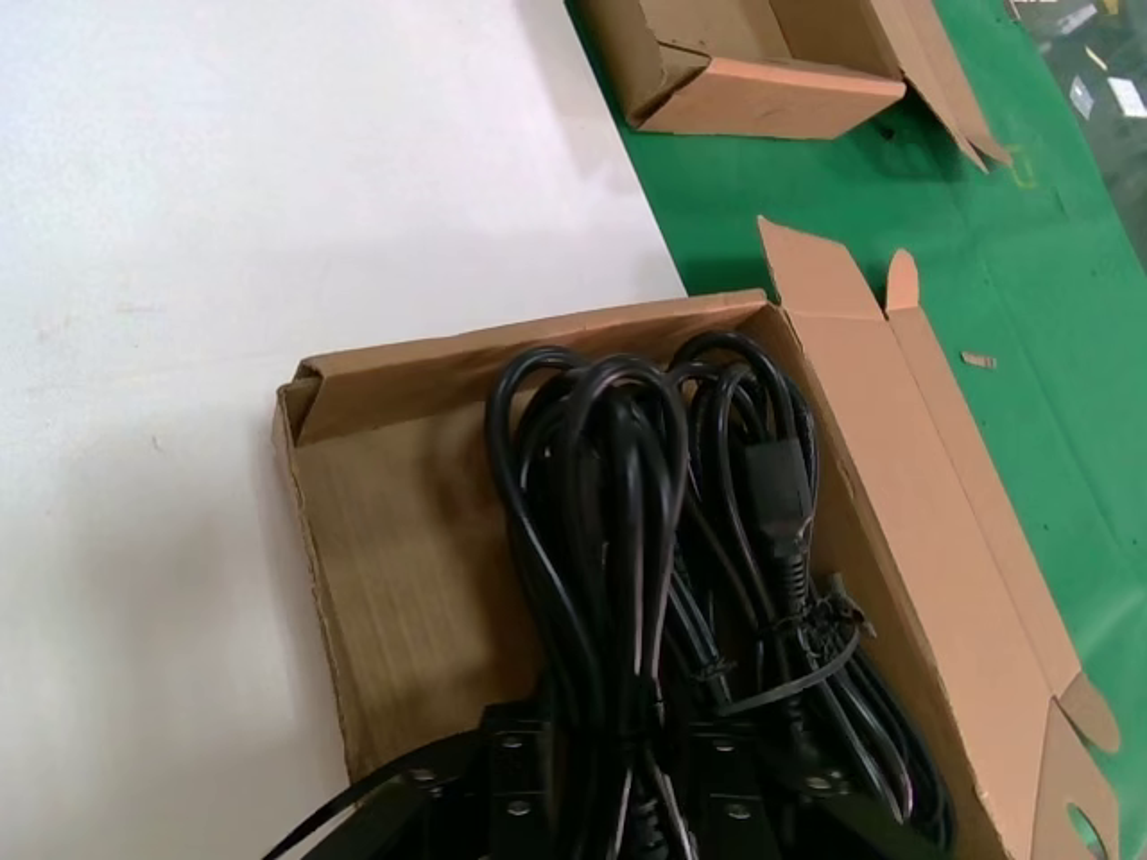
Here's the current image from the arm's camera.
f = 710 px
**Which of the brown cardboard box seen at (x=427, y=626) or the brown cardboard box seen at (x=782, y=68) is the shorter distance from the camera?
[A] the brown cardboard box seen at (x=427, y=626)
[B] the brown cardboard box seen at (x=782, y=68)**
A

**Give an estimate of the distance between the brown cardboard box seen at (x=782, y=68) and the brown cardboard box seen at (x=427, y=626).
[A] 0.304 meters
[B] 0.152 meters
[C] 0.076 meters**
A

